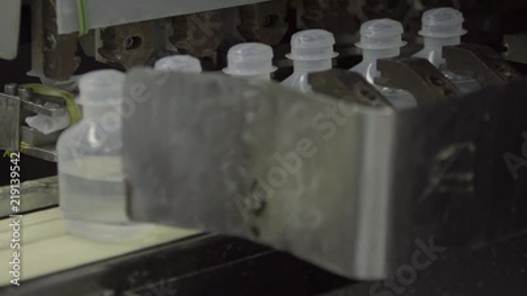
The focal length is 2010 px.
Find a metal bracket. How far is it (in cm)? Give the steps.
Location: (416, 79)
Endpoints: (378, 66), (458, 93)
Span in the image = sqrt((458 - 378)^2 + (93 - 66)^2) = 84 px
Real span: about 5.9 cm
Distance = focal length * real span / span in the image = 2010 * 5.9 / 84 = 141.2 cm
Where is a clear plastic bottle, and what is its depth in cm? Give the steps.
Location: (96, 164)
Endpoints: (96, 71), (97, 240)
Span in the image = sqrt((97 - 96)^2 + (240 - 71)^2) = 169 px
Real span: about 11.5 cm
Distance = focal length * real span / span in the image = 2010 * 11.5 / 169 = 136.8 cm
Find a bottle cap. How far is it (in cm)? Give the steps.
Location: (249, 60)
Endpoints: (228, 62), (272, 58)
Span in the image = sqrt((272 - 228)^2 + (62 - 58)^2) = 44 px
Real span: about 3.0 cm
Distance = focal length * real span / span in the image = 2010 * 3.0 / 44 = 137.0 cm
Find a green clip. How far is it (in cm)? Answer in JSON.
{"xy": [80, 7], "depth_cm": 148.8}
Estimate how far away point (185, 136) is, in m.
1.270
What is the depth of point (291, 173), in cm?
124.0
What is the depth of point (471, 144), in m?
1.272
